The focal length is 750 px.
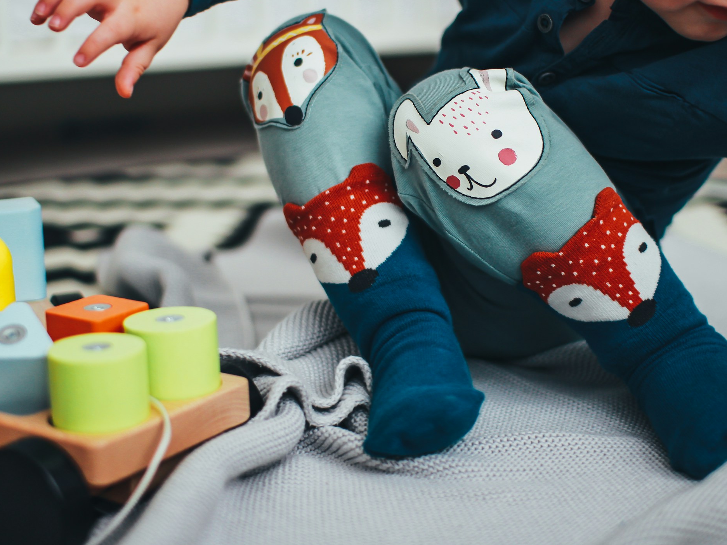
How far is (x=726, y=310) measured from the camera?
0.81m

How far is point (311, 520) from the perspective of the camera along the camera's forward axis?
0.45 meters

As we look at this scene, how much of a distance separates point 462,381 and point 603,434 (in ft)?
0.40

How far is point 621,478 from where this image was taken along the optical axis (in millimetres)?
489

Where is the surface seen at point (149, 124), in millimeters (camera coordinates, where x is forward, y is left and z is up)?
(2126, 608, 421)

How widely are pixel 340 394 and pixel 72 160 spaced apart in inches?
57.0

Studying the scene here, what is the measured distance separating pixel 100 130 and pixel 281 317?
1418 mm

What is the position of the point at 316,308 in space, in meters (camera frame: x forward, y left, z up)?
(0.64, 0.04, -0.03)

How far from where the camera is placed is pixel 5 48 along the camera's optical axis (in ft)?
4.61

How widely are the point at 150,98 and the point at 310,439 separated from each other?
182 cm

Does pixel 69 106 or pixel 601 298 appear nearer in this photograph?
pixel 601 298

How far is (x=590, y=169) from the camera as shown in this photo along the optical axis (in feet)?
1.72

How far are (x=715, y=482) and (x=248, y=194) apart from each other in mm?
1123

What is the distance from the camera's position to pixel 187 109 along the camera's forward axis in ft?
7.39

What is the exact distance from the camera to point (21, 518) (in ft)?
1.30

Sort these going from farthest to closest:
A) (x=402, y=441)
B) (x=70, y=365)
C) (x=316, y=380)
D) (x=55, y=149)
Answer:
(x=55, y=149), (x=316, y=380), (x=402, y=441), (x=70, y=365)

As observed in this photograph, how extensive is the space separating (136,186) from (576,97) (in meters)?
1.13

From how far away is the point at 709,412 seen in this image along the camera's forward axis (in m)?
0.47

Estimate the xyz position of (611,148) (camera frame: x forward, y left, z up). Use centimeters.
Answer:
(59, -20, 10)

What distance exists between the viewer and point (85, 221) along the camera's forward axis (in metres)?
1.23

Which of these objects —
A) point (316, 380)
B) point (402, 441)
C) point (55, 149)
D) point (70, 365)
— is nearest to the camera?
point (70, 365)

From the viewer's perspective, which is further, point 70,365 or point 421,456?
point 421,456

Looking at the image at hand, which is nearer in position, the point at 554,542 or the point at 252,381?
the point at 554,542
